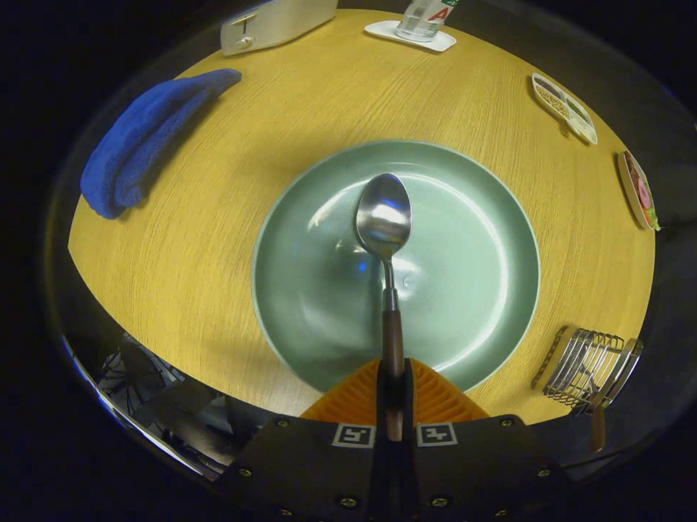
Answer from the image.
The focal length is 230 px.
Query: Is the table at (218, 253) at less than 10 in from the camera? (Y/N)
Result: Y
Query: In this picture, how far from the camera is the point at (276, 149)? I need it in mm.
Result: approximately 168 mm
